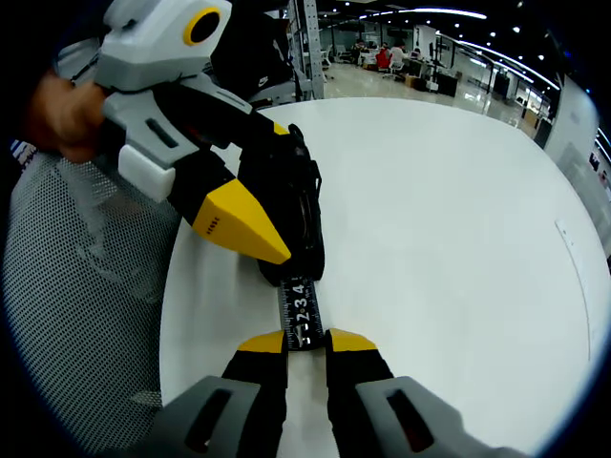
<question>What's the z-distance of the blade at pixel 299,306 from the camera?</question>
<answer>12 cm.</answer>
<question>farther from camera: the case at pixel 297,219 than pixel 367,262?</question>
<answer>No.</answer>
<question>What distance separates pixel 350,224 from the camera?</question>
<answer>17 cm.</answer>
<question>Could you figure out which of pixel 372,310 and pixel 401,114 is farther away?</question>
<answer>Pixel 401,114.</answer>
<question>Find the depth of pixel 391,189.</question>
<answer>20 cm.</answer>
